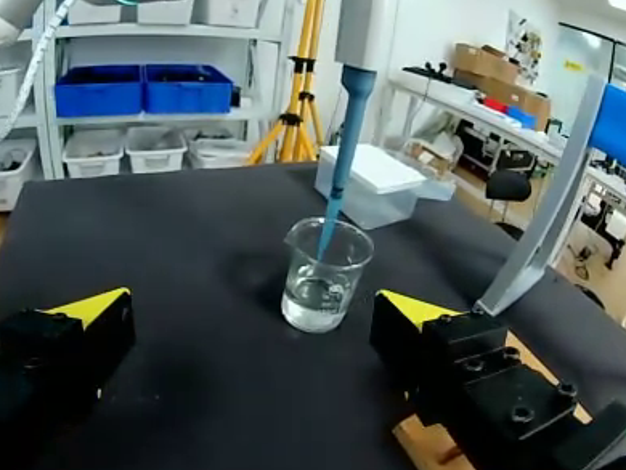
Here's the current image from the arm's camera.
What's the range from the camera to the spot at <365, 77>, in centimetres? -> about 17.5 centimetres
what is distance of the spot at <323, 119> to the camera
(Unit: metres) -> about 2.493 metres
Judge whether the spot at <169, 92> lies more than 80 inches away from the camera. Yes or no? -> no
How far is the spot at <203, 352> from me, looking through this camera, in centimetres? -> about 24.6 centimetres
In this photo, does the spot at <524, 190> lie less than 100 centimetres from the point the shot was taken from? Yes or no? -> no
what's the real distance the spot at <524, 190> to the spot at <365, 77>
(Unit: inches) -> about 61.1 inches
